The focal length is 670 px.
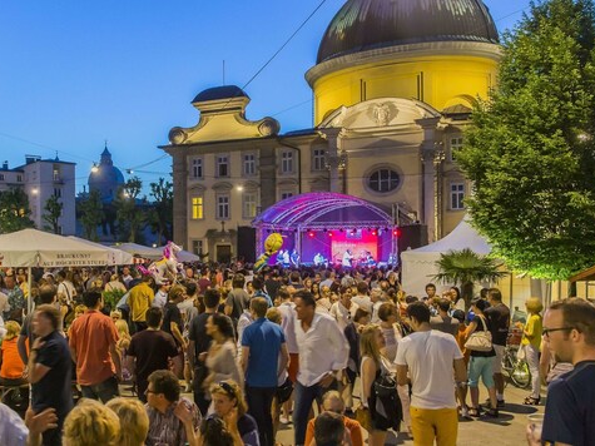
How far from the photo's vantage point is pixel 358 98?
146ft

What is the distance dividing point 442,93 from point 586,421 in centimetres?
4162

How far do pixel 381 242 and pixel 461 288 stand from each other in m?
22.6

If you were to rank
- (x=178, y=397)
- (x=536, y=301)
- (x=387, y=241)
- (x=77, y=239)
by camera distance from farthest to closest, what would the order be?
1. (x=387, y=241)
2. (x=77, y=239)
3. (x=536, y=301)
4. (x=178, y=397)

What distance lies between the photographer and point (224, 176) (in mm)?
46746

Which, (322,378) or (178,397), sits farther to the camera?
(322,378)

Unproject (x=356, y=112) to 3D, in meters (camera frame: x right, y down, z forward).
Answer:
(3.63, -6.87, 41.57)

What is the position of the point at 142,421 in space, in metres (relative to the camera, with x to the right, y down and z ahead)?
(-0.95, 1.21, 4.03)

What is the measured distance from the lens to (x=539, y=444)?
3726 mm

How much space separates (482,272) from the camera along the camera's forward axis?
18261 mm

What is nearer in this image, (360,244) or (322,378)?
(322,378)

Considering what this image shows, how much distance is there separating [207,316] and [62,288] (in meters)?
8.48

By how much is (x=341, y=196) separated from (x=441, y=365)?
30.6 m

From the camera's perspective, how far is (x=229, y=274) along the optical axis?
2053 centimetres

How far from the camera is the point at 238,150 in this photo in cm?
4629

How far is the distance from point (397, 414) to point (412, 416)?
0.71m

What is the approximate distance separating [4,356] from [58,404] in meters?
3.06

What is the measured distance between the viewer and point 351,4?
48367mm

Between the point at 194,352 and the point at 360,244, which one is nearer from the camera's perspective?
the point at 194,352

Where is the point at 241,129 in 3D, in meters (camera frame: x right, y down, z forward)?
(-3.96, -6.55, 46.71)

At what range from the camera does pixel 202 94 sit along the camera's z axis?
48.5 metres

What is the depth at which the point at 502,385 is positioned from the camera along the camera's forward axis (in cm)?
1099

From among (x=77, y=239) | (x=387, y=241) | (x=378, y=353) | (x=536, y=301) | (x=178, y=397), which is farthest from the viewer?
(x=387, y=241)
